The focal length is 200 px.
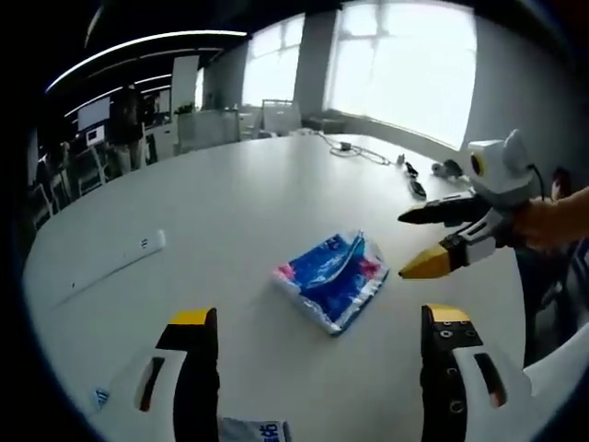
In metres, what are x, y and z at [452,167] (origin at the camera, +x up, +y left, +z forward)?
(0.317, -0.727, 0.807)

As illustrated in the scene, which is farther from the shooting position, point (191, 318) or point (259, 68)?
point (259, 68)

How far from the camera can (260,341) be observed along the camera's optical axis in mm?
169

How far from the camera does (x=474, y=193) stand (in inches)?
7.35

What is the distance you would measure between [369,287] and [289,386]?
156 millimetres

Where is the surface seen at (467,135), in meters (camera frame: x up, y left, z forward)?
(0.837, -1.405, 1.224)

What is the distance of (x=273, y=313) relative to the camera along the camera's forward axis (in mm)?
199

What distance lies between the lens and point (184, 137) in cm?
149.3

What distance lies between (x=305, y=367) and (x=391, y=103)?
7.429 feet

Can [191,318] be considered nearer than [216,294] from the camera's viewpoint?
Yes

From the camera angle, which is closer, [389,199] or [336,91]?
[389,199]

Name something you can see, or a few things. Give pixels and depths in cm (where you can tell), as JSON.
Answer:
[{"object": "long white strip", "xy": [119, 261]}, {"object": "white table", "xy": [230, 198], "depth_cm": 39.0}, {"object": "blue tissue pack", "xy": [330, 282], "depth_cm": 20.7}]

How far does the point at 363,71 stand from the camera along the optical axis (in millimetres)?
1675

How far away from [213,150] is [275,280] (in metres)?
0.722

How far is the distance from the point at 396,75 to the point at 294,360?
2.341 meters

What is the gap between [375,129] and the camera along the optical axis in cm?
187.5

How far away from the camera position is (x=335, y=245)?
0.289 metres

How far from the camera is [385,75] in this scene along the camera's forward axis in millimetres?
1550
